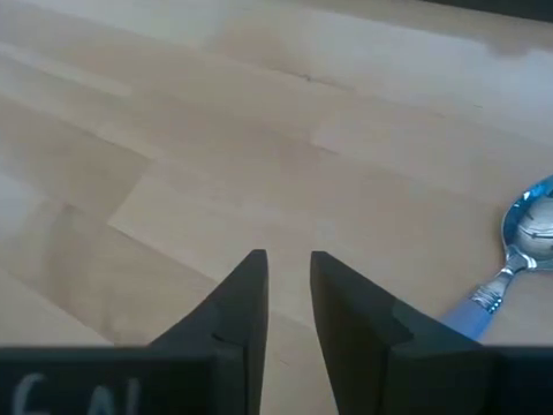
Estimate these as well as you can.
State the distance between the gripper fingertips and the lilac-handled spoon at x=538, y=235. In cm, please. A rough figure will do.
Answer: Estimated at 12 cm.
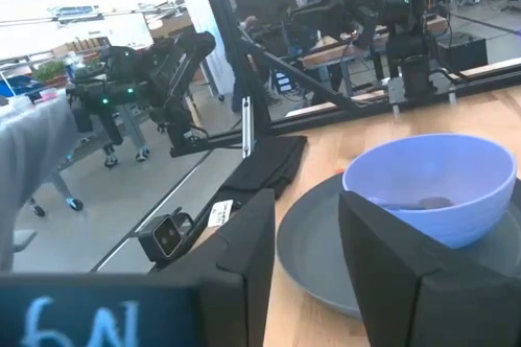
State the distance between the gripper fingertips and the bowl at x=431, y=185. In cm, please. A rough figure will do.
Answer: Estimated at 32 cm.
